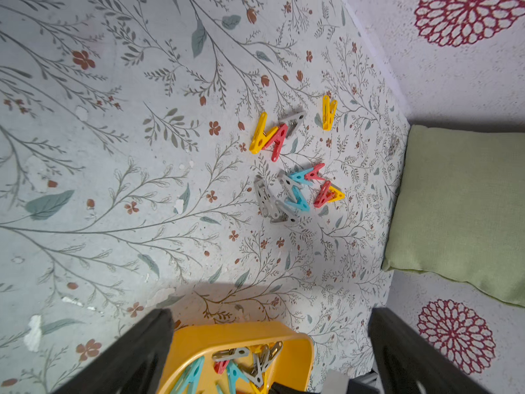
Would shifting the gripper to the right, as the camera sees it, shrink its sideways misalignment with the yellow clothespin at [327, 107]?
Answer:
Yes
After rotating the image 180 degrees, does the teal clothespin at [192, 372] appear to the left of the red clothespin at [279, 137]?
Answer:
No
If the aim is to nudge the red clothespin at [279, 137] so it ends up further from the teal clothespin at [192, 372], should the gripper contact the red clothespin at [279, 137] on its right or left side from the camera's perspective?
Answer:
Left
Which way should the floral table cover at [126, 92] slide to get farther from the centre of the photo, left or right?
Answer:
Left
